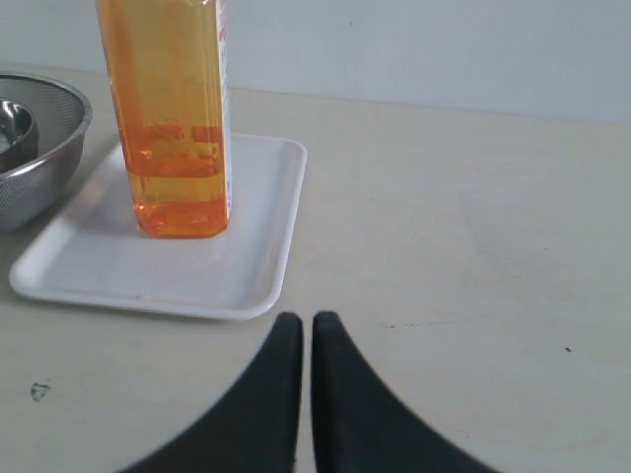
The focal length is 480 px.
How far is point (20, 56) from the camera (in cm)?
66.7
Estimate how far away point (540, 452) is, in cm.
26.4
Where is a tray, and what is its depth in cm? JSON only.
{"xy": [93, 258], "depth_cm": 37.1}
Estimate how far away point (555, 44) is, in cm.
57.6
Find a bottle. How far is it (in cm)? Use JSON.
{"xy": [163, 44], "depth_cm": 30.0}
